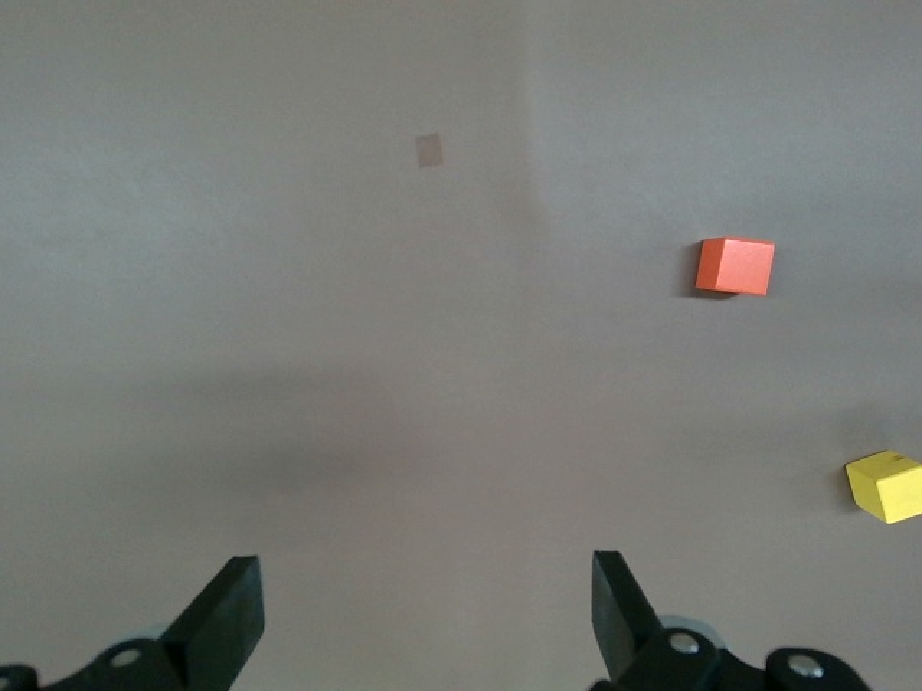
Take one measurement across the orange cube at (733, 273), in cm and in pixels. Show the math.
Physical span ≈ 5.0 cm
Opposite edges: (731, 293), (738, 238)
Span in pixels = √((738 − 731)² + (293 − 238)²) = 55 px
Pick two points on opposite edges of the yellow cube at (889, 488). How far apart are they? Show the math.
Physical span ≈ 6.6 cm
Opposite edges: (879, 454), (899, 520)
Span in pixels = √((899 − 879)² + (520 − 454)²) = 69 px
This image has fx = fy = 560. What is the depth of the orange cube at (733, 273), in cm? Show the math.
Distance from the camera = focal length × physical span / span in pixels = 560 × 5.0 / 55 = 50.9 cm
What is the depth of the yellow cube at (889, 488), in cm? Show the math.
Distance from the camera = focal length × physical span / span in pixels = 560 × 6.6 / 69 = 53.6 cm
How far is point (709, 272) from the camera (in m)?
0.531
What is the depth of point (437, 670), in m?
0.627
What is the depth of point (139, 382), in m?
0.577
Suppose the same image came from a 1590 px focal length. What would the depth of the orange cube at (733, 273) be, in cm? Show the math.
Distance from the camera = focal length × physical span / span in pixels = 1590 × 5.0 / 55 = 144.5 cm
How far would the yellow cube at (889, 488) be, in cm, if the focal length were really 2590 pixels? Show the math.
Distance from the camera = focal length × physical span / span in pixels = 2590 × 6.6 / 69 = 247.7 cm
